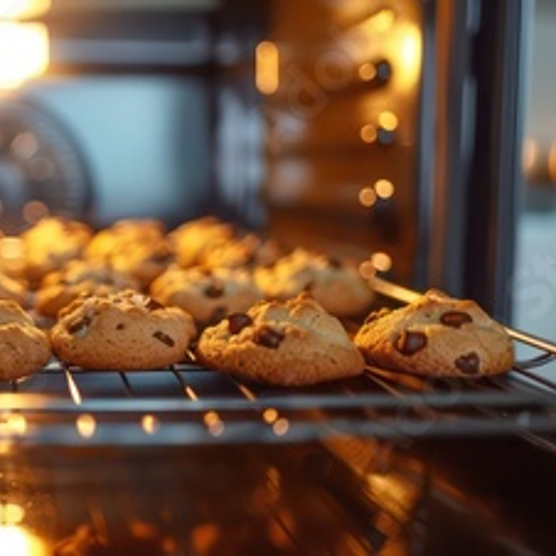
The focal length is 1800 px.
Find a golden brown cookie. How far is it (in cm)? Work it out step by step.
Pixel: (281, 345)
Opposite edges: (200, 340), (360, 353)
Apparent span = sqrt((360 - 200)**2 + (353 - 340)**2) = 161 px
Physical span ~ 6.8 cm
Distance = focal length * physical span / apparent span = 1800 * 6.8 / 161 = 76.0 cm
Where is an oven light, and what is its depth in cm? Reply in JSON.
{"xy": [1, 52], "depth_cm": 117.5}
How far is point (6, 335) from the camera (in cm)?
76.8
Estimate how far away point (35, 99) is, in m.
1.198
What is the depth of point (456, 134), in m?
0.816
